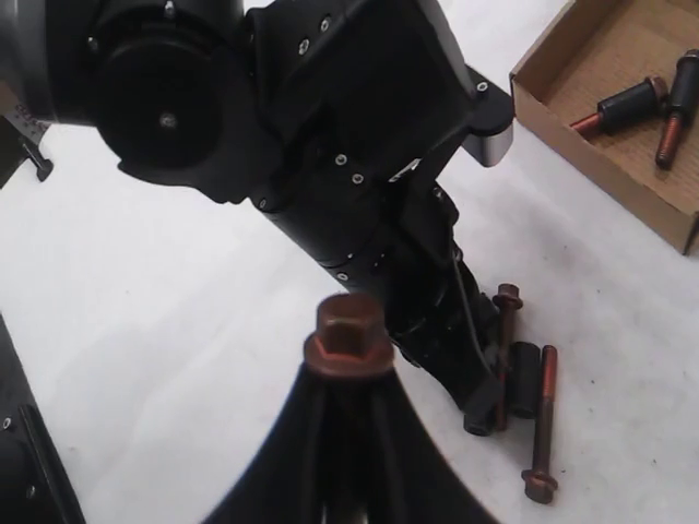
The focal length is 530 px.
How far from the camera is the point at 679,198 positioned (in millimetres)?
336

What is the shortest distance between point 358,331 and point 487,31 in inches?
17.01

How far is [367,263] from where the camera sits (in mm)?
243

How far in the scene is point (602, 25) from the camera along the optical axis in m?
0.407

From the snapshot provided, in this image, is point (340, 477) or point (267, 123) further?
point (267, 123)

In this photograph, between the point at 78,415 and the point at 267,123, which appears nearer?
the point at 267,123

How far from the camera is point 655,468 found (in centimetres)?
28.3

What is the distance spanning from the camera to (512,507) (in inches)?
11.74

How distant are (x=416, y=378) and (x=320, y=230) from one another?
0.160 meters

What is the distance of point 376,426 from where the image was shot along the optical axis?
0.098 metres

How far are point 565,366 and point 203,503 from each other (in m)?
0.245

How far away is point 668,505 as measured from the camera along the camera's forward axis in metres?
0.274

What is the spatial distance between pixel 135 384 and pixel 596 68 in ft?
1.368

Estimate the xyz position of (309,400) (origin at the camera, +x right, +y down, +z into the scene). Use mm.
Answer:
(-8, 30, 102)

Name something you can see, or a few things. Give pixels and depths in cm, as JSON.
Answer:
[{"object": "copper bolt", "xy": [347, 331], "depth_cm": 10.5}]

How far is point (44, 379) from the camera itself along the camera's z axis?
18.39 inches

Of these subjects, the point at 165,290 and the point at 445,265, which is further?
the point at 165,290

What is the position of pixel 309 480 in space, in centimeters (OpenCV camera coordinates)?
(-0.7, 3.7, 8.5)
